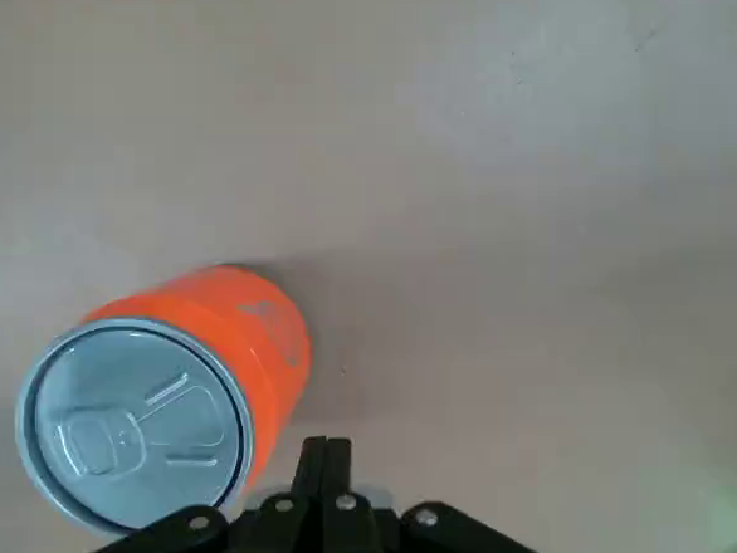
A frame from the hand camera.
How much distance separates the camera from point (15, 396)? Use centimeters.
It's about 54 cm away.
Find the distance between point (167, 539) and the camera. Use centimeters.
Point (167, 539) sits about 10 cm away.
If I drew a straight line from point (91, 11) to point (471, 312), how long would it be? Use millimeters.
Looks like 487 mm.
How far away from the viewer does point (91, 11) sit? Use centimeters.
I'd say 48 cm.
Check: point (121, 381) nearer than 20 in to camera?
Yes
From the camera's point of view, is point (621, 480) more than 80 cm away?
No
